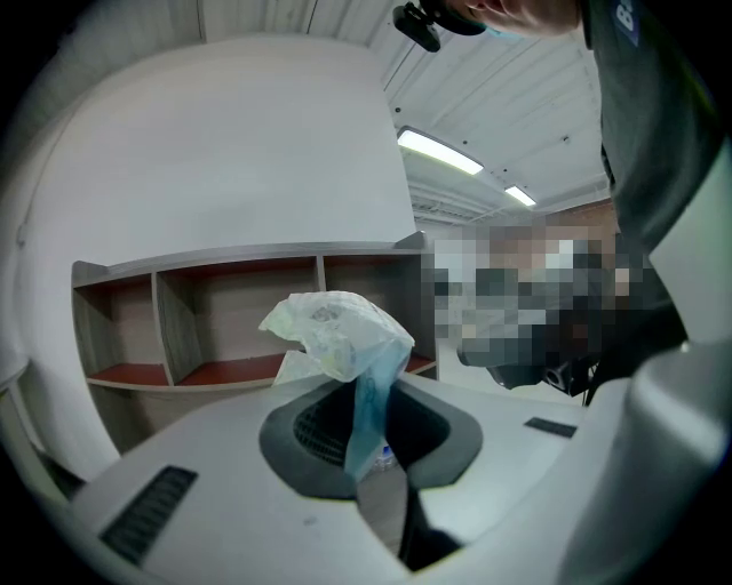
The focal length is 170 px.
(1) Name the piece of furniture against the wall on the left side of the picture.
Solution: An open shelving unit with compartments
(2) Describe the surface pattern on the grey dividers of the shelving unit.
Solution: They have a streaky, wood-like grain.
(3) the depth at point (384, 207)? (in cm) Leave out the unit.
Solution: 52.1
(4) What's the camera depth reading for point (245, 202)? (in cm) Leave out the unit.
Solution: 37.0
(5) how far between point (304, 269) and the point at (339, 331)
(in cm) Leave out the unit.
Solution: 36.8
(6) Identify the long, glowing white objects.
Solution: Ceiling lights
(7) Can you tell how far the point at (339, 331) is from the camera? (in cm) Leave out the unit.
Solution: 8.2
